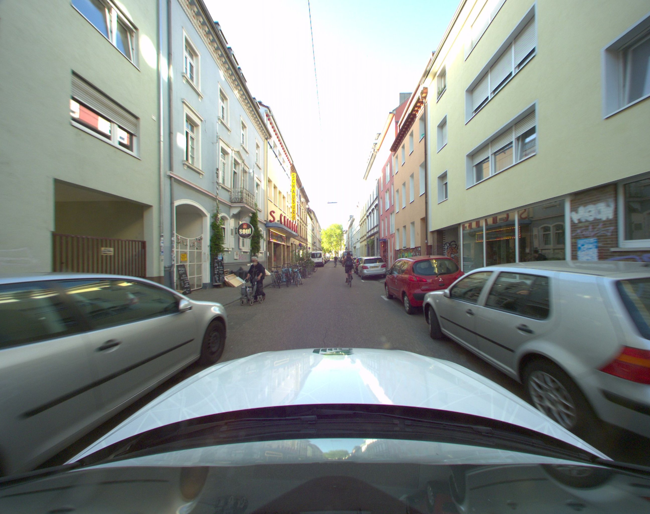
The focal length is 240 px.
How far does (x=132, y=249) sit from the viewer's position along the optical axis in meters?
8.43

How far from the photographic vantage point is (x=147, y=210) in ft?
26.8

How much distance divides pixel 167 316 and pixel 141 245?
7372mm

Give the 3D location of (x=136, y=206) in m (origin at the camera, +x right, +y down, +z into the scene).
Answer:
(-6.71, -1.68, 8.46)

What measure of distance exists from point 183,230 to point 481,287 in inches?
498

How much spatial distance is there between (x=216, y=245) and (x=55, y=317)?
1097 centimetres

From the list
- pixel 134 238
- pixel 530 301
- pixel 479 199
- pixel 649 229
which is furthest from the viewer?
pixel 479 199

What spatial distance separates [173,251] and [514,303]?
10.1m

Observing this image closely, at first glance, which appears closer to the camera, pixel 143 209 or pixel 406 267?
pixel 406 267

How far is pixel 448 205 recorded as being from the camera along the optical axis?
1197cm

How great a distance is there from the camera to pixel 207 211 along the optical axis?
11.7 metres

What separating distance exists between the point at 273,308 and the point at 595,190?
8448 millimetres

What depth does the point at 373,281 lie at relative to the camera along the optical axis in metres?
15.4

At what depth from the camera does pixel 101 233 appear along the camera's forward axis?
8.48 m

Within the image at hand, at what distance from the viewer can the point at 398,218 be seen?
2112 cm

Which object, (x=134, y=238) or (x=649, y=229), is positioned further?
(x=134, y=238)

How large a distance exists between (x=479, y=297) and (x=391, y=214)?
22634mm

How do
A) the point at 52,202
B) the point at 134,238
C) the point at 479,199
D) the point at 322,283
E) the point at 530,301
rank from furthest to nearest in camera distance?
the point at 322,283 → the point at 479,199 → the point at 134,238 → the point at 52,202 → the point at 530,301

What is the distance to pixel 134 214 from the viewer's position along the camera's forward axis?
8.47 m

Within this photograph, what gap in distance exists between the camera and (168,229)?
8.92 metres

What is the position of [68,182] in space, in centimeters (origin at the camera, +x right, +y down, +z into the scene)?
(-601, -165, 561)

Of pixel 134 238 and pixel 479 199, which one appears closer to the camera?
pixel 134 238

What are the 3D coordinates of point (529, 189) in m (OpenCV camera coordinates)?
(5.76, -1.88, 7.01)
